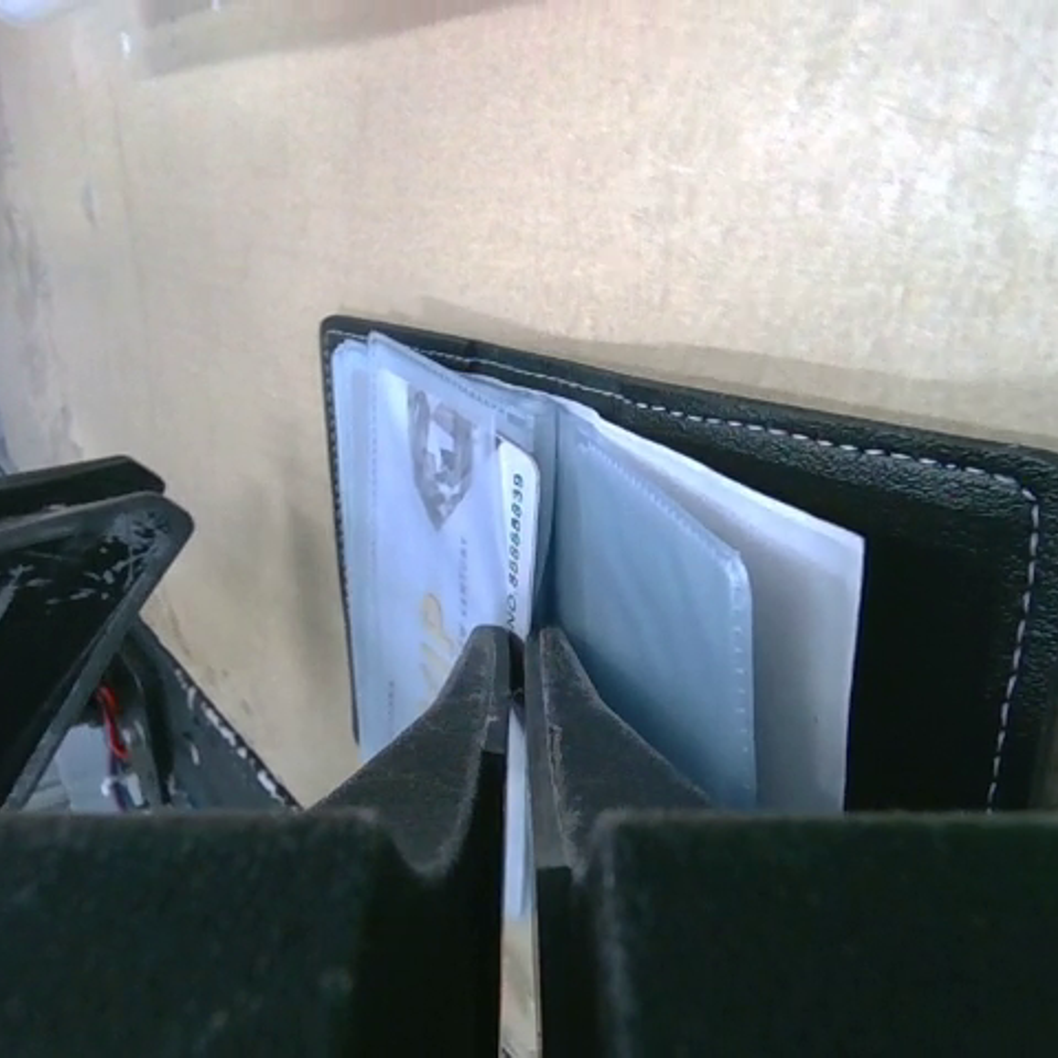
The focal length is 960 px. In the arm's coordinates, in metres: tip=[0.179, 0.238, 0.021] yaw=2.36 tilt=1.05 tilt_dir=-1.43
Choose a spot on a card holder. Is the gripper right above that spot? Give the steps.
Card holder: at (968, 508)
Spot straight below the gripper: (588, 620)
Offset right in the picture ≈ 0.064 m
Offset up in the picture ≈ 0.037 m
Picture right, in the arm's axes = (cos(yaw), sin(yaw)) = (cos(2.36), sin(2.36)) = (-0.710, 0.704)
Picture up, in the arm's axes = (-sin(yaw), cos(yaw)) = (-0.704, -0.710)
Move = offset right · picture right + offset up · picture up = 0.064 · (-0.710, 0.704) + 0.037 · (-0.704, -0.710) = (-0.071, 0.019) m
New position = tip + move = (0.179, 0.238) + (-0.071, 0.019) = (0.108, 0.257) m
Length of the move = √((-0.071)² + 0.019²) = 0.073 m
Lined up (within 0.02 m)? 0.073 ≥ 0.02, so no
